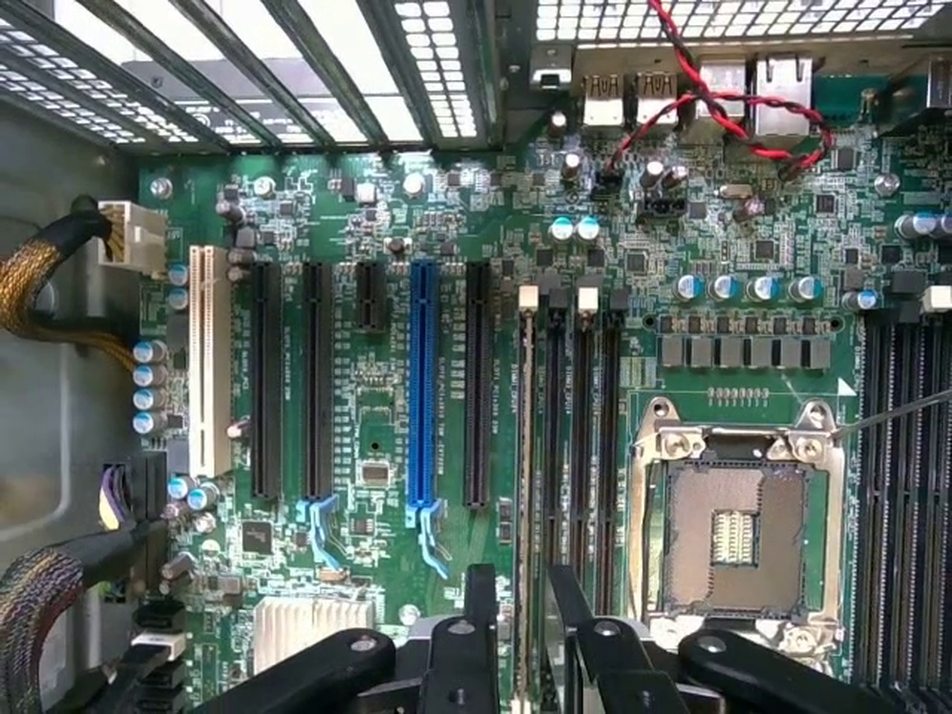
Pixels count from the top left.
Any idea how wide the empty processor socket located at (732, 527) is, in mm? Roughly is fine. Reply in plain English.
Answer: 47 millimeters
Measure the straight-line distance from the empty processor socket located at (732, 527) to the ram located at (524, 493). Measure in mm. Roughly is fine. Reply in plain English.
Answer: Somewhere around 78 millimeters.
